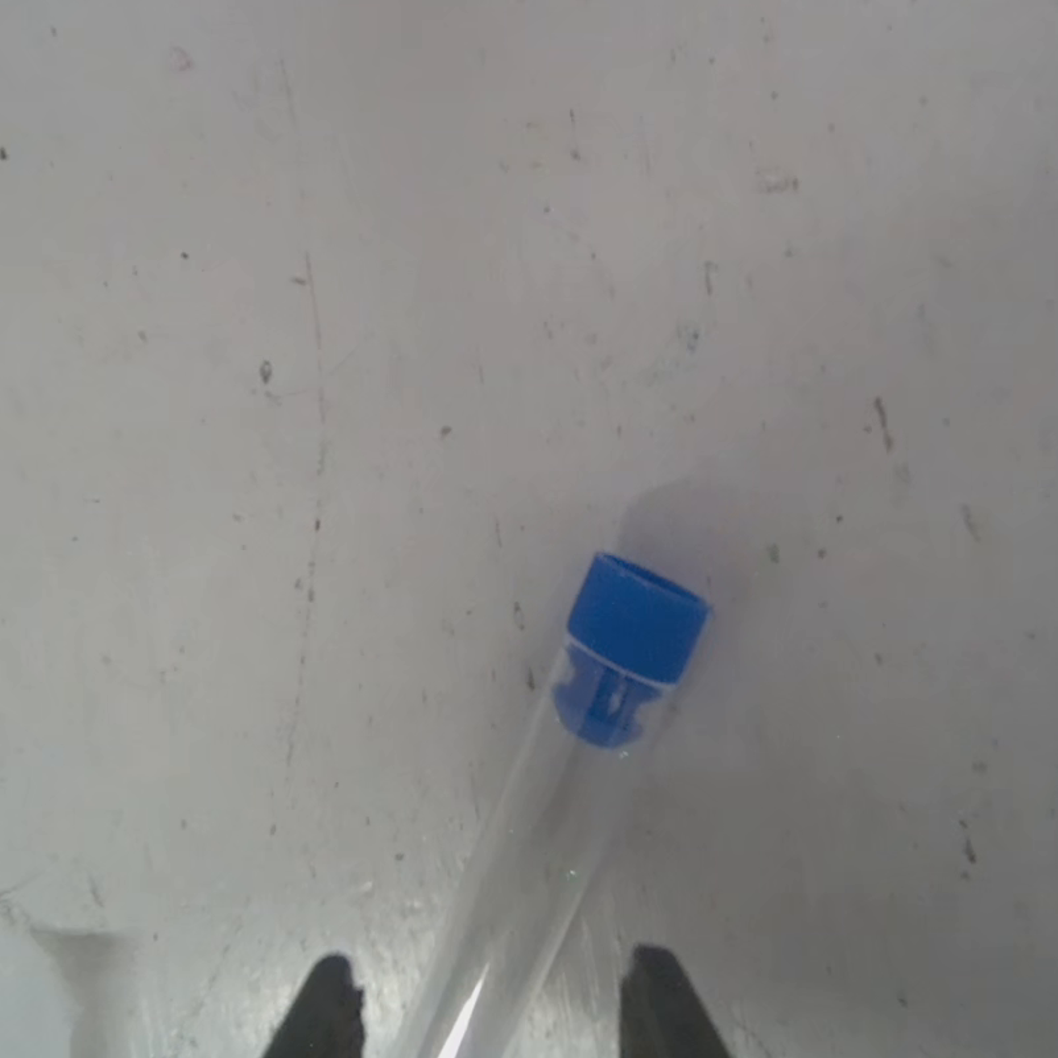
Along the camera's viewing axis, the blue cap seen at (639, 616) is 11.2cm out.
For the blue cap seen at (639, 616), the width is 1.6cm.
